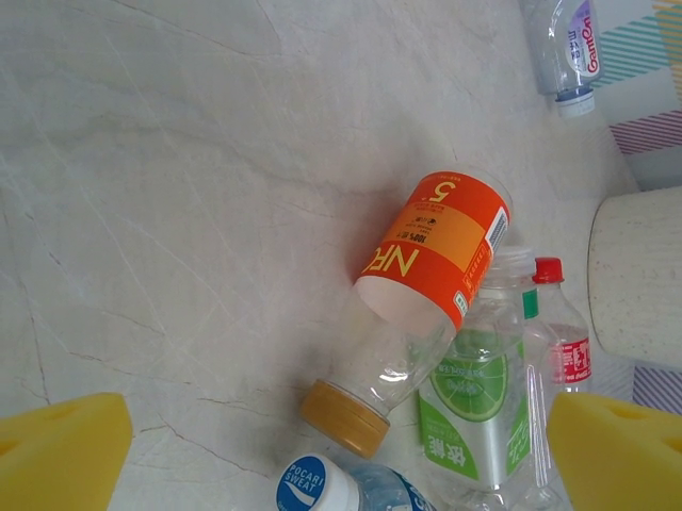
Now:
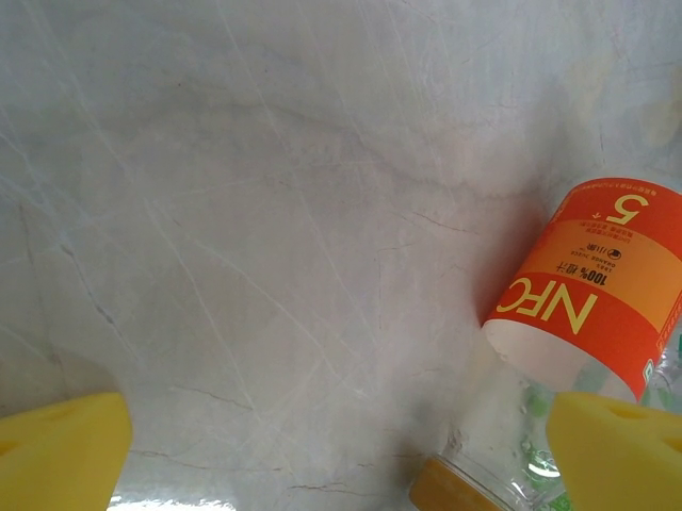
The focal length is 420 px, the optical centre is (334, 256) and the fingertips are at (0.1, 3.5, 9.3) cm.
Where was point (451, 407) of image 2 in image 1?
[332, 349]
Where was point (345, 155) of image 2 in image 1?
[225, 161]
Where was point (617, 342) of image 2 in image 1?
[431, 279]
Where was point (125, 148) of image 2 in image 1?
[66, 155]
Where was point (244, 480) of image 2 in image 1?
[161, 387]
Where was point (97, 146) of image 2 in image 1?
[48, 153]
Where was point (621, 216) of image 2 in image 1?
[438, 196]
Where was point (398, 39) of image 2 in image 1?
[260, 84]
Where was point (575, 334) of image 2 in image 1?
[403, 277]
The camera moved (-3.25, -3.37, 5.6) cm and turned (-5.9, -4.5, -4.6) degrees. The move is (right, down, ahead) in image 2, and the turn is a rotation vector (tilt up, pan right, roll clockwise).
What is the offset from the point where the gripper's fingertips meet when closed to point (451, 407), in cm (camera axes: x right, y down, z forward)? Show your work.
In image 1: (332, 349)
Lens distortion: small
Corrected for the turn = (332, 349) rotated by (5.9, 4.5, 4.6) degrees = (359, 306)
Shift in y = 306 - 407 = -101 px
Pixels from centre = 306 - 256 = 50 px
Depth = (focal length · move down - pixels from centre · move ahead) / shift = (420 · (-3.37) - 50 · 5.6) / (-101) = (-1415.4 - 280) / (-101) = -1695.4 / (-101) = 16.8 cm
Right of the camera = (x - centre x) · depth / focal length = (451 - 334) · 16.8 / 420 = 4.7 cm
Down from the camera = (y - centre y) · depth / focal length = (407 - 256) · 16.8 / 420 = 6.0 cm
From the fingertips = (right, down, depth) - fingertips = (4.7, 6.0, 16.8) - (0.1, 3.5, 9.3) = (4.6, 2.5, 7.5) cm
Between the fingers? no
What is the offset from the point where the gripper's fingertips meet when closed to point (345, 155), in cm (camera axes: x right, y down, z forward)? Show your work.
In image 1: (225, 161)
Lens distortion: small
Corrected for the turn = (225, 161) rotated by (5.9, 4.5, 4.6) degrees = (267, 109)
Shift in x = 267 - 345 = -78 px
Pixels from centre = 267 - 334 = -67 px
Depth = (focal length · move right - pixels from centre · move ahead) / shift = (420 · (-3.25) - (-67) · 5.6) / (-78) = (-1365 - (-375.2)) / (-78) = -989.8 / (-78) = 12.7 cm
Right of the camera = (x - centre x) · depth / focal length = (345 - 334) · 12.7 / 420 = 0.3 cm
Down from the camera = (y - centre y) · depth / focal length = (155 - 256) · 12.7 / 420 = -3.1 cm
From the fingertips = (right, down, depth) - fingertips = (0.3, -3.1, 12.7) - (0.1, 3.5, 9.3) = (0.2, -6.6, 3.4) cm
Between the fingers? no
